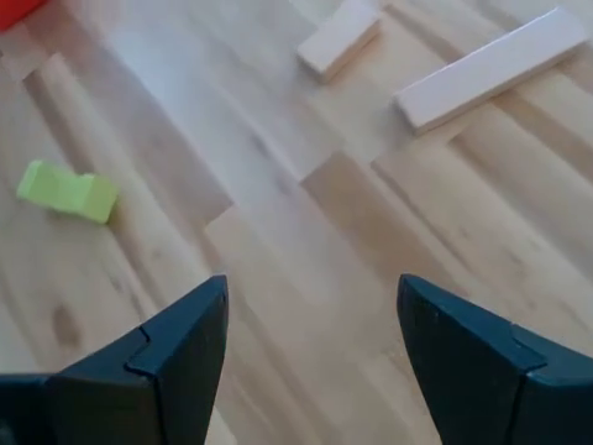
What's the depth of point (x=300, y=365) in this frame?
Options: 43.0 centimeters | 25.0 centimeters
25.0 centimeters
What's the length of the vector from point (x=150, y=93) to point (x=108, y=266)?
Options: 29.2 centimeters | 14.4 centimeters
14.4 centimeters
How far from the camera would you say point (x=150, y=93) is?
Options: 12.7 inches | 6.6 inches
12.7 inches
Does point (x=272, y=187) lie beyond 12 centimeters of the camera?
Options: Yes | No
Yes
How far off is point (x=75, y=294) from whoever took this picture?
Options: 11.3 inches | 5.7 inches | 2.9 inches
11.3 inches
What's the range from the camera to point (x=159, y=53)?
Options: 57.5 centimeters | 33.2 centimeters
33.2 centimeters
